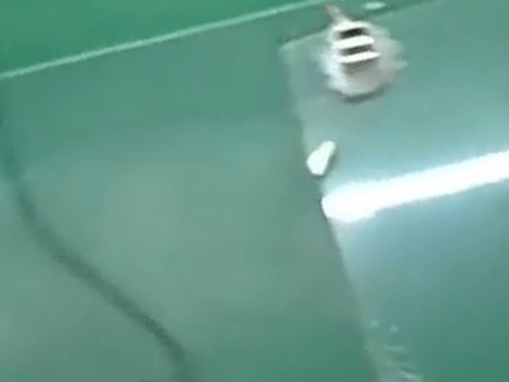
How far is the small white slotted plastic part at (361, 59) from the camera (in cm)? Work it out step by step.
Edges: (354, 19), (354, 100)
Actual size ~ 3.6 cm
Apparent size = 100 - 19 = 81 px
Focal length ~ 1080 px
Depth = focal length * actual size / apparent size = 1080 * 3.6 / 81 = 48.0 cm
